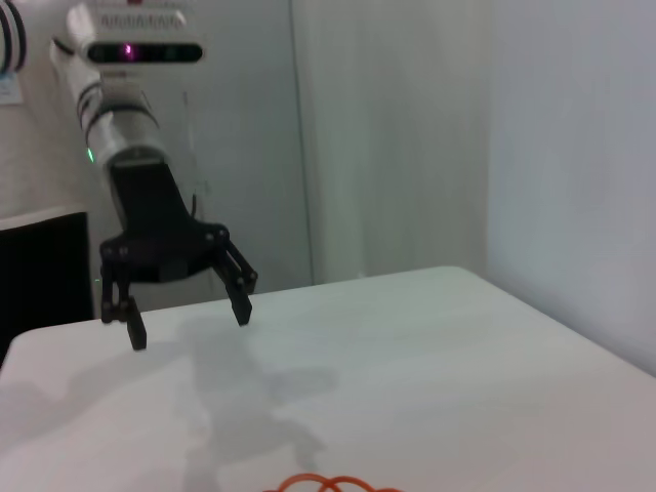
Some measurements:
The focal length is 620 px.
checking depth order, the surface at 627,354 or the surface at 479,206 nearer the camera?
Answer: The surface at 627,354.
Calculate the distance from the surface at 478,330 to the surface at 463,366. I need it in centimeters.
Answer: 9.6 centimeters.
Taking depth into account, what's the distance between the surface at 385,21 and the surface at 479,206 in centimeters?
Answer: 43.6 centimeters.
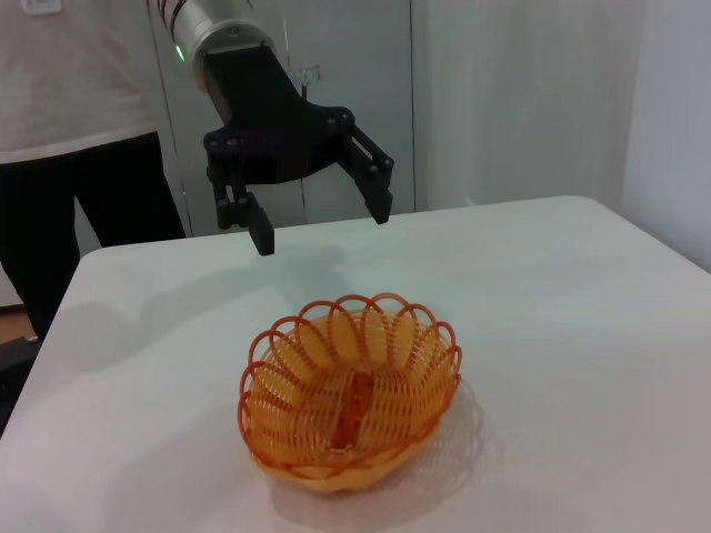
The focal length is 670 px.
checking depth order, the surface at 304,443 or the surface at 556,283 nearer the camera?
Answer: The surface at 304,443.
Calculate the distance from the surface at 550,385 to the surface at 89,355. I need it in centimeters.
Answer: 37.1 centimeters.
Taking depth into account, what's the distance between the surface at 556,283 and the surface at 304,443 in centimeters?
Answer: 33.3 centimeters.
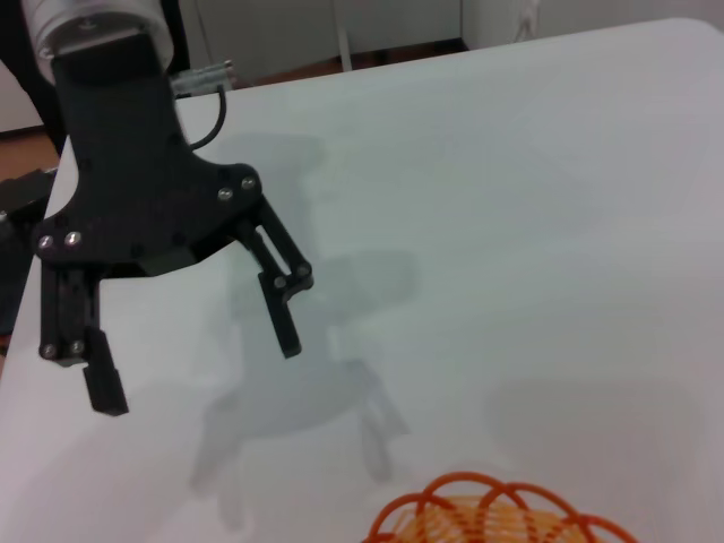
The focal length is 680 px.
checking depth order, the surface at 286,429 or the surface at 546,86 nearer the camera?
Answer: The surface at 286,429.
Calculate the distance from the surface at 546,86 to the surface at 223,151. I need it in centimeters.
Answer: 29.2 centimeters.
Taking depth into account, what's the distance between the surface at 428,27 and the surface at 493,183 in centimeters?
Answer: 140.4 centimeters.
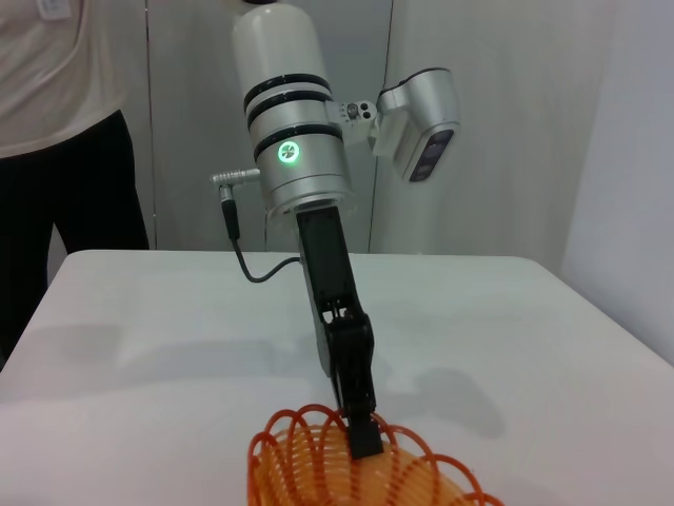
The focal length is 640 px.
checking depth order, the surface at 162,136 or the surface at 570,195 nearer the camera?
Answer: The surface at 570,195.
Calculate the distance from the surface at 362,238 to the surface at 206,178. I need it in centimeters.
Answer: 49.8 centimeters.
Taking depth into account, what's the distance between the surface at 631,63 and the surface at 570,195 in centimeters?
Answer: 18.8 centimeters.
